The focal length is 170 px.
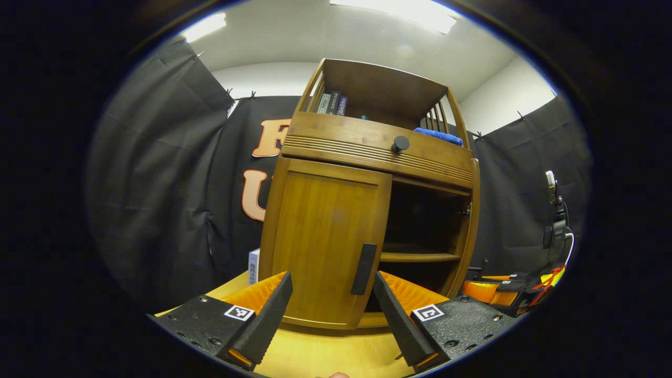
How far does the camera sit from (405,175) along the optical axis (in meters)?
0.36

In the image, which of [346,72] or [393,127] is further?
[346,72]

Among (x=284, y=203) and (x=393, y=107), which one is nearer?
(x=284, y=203)

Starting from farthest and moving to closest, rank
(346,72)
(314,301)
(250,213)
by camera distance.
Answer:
(250,213), (346,72), (314,301)

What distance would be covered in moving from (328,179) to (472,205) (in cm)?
39.3

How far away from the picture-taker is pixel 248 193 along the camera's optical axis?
894mm

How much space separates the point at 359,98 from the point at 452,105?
0.45m

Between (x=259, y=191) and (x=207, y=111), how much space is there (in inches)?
27.56

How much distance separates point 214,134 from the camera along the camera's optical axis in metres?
0.83

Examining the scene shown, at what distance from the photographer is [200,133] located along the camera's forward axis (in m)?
0.70

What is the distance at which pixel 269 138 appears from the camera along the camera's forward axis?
0.92 metres

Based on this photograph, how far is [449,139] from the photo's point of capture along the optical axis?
1.304 feet

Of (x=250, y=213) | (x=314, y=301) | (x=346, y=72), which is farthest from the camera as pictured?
(x=250, y=213)

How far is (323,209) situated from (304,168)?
108 millimetres

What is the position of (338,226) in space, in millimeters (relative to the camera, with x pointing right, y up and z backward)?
(8, -87, -352)

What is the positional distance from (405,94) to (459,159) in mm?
486

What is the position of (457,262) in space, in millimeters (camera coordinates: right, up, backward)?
(362, -240, -358)

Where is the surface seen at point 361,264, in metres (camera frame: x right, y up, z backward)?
(0.060, -0.189, -0.340)

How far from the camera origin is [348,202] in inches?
14.07

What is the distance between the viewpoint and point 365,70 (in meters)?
0.53

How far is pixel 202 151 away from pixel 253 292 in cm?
104.5

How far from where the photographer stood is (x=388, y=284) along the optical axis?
0.381ft

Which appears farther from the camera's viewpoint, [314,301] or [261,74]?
[261,74]
